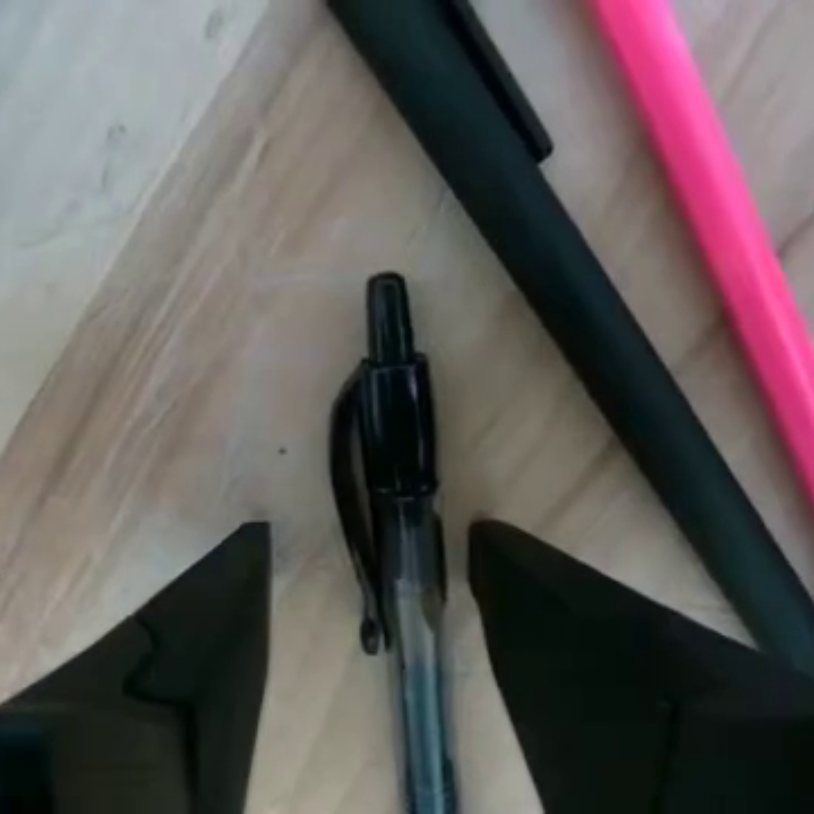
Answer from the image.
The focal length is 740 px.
Which horizontal direction in the image must a gripper holding the black pen near (589,319) go to deliver it to the pink pencil near (758,340), right or left? Right
Consider two statements: the pink pencil near (758,340) is to the right of the black pen near (589,319), and the pink pencil near (758,340) is to the left of the black pen near (589,319). Which statement holds, the first claim or the second claim? The first claim
